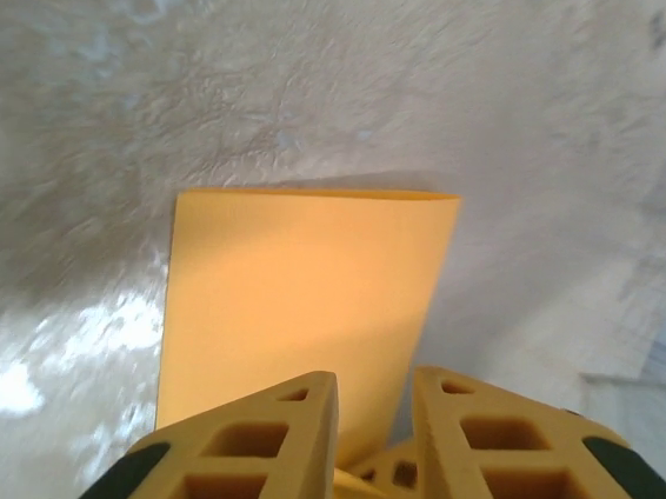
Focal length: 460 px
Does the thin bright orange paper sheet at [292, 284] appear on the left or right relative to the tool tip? left
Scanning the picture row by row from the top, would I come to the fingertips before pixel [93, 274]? no
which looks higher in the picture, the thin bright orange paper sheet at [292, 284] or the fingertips the thin bright orange paper sheet at [292, 284]
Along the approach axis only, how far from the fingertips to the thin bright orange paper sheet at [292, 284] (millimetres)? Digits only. 38
